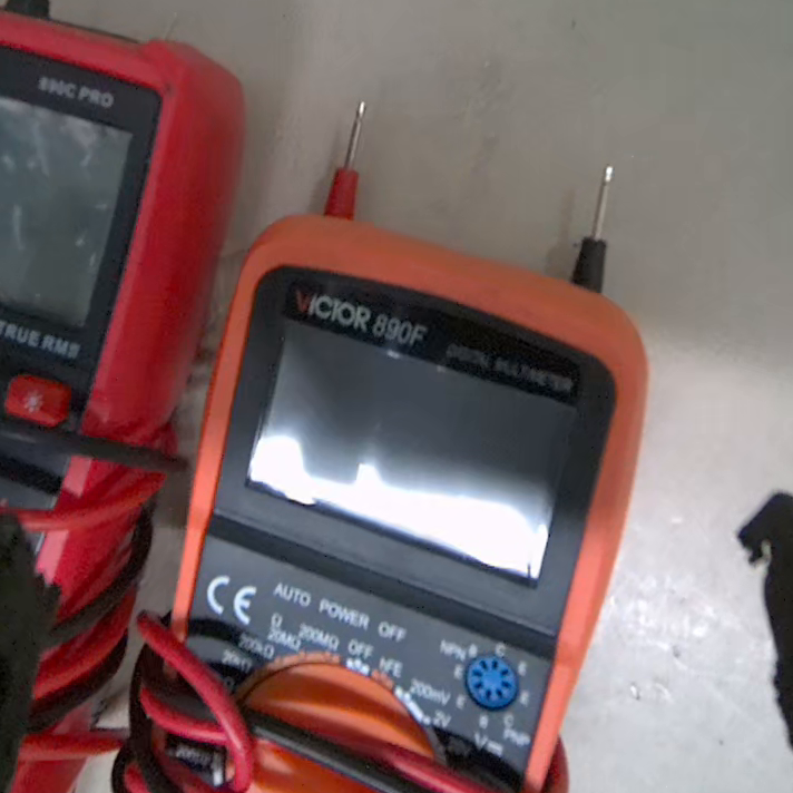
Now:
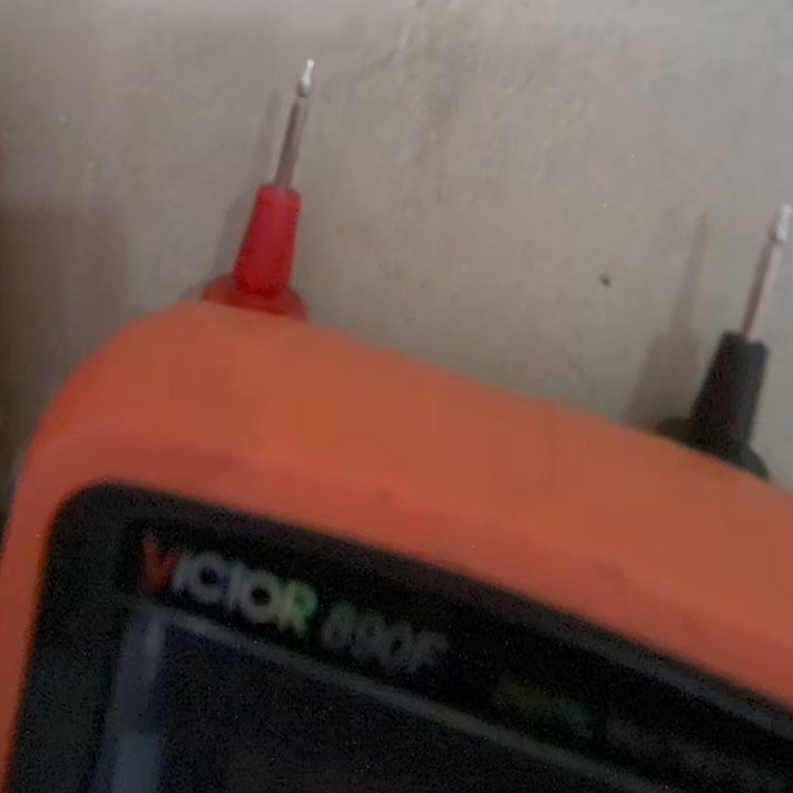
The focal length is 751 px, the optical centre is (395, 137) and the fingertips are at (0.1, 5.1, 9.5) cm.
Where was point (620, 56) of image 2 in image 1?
[587, 121]
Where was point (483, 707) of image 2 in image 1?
[442, 358]
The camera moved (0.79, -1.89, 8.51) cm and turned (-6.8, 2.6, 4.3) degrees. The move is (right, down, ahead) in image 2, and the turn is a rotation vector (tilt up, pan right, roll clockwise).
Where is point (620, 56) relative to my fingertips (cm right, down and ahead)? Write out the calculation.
Same point in image 1: (587, 121)
Lens distortion: small
Corrected for the turn = (587, 121) rotated by (6.8, -2.6, -4.3) degrees = (548, 19)
Parallax in x = 548 - 620 = -72 px
Pixels from centre = 548 - 395 = 153 px
Depth = (focal length · move right - pixels from centre · move ahead) / parallax = (751 · 0.79 - 153 · 8.51) / (-72) = (593.29 - 1302.03) / (-72) = -708.74 / (-72) = 9.8 cm
Right of the camera = (x - centre x) · depth / focal length = (620 - 395) · 9.8 / 751 = 2.9 cm
Down from the camera = (y - centre y) · depth / focal length = (56 - 137) · 9.8 / 751 = -1.1 cm
From the fingertips = (right, down, depth) - fingertips = (2.9, -1.1, 9.8) - (0.1, 5.1, 9.5) = (2.8, -6.2, 0.3) cm
Would the fingertips close on that exact spot? no
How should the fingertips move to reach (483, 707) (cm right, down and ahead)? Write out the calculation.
Same point in image 1: (442, 358)
Lens distortion: small
Corrected for the turn = (442, 358) rotated by (6.8, -2.6, -4.3) degrees = (420, 261)
Parallax in y = 261 - 707 = -446 px
Pixels from centre = 261 - 137 = 124 px
Depth = (focal length · move down - pixels from centre · move ahead) / parallax = (751 · (-1.89) - 124 · 8.51) / (-446) = (-1419.39 - 1055.24) / (-446) = -2474.63 / (-446) = 5.5 cm
Right of the camera ≈ 0.7 cm
Down from the camera ≈ 3.9 cm
From the fingertips = (right, down, depth) - fingertips = (0.7, 3.9, 5.5) - (0.1, 5.1, 9.5) = (0.6, -1.2, -4.0) cm
Would the fingertips close on that exact spot? no
